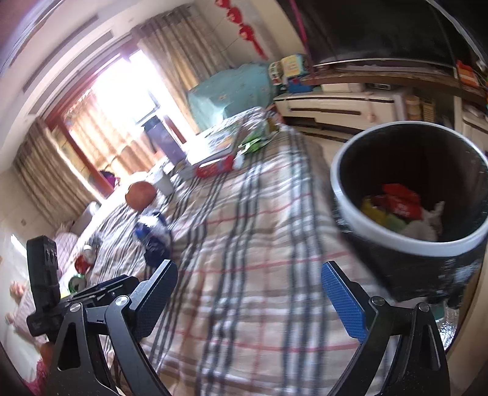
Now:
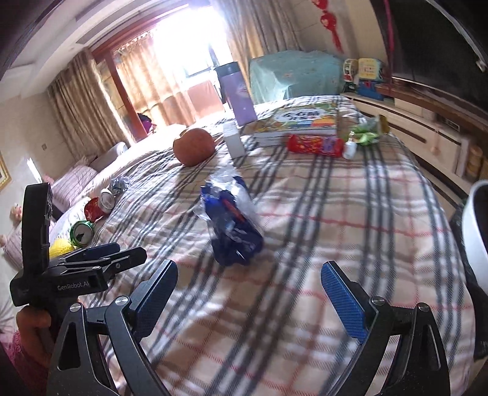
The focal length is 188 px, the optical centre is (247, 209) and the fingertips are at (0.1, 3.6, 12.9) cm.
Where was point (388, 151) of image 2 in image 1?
[271, 148]
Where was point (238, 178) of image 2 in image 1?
[157, 213]
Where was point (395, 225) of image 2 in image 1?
[259, 209]
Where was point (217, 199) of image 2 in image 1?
[141, 230]
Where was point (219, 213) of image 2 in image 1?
[143, 238]
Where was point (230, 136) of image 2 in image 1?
[158, 181]
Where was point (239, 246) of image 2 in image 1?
[157, 253]
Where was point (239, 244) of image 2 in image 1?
[155, 252]
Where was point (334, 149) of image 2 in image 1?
[225, 165]
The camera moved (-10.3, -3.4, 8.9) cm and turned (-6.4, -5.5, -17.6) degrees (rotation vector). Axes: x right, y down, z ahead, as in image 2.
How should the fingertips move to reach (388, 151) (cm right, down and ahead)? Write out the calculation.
Match in image 1: (271, 148)
Lens distortion: too large to triangulate
Estimated depth ≈ 21.6 cm
Right of the camera ≈ 21.2 cm
Down from the camera ≈ -8.8 cm
From the fingertips = (right, down, depth) - fingertips = (21.2, -8.8, 21.6) - (0.1, 3.6, 12.9) = (21.1, -12.4, 8.7) cm
Is that point where the fingertips would close? no
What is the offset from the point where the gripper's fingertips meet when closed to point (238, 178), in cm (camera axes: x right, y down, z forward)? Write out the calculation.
Match in image 1: (157, 213)
Lens distortion: too large to triangulate
Estimated depth ≈ 20.0 cm
Right of the camera = (x - centre x) * depth / focal length = (238 - 247) * 20.0 / 188 = -1.0 cm
Down from the camera = (y - centre y) * depth / focal length = (178 - 209) * 20.0 / 188 = -3.3 cm
From the fingertips = (right, down, depth) - fingertips = (-1.0, -3.3, 20.0) - (0.1, 3.6, 12.9) = (-1.1, -6.9, 7.1) cm
Is that point where the fingertips would close? no
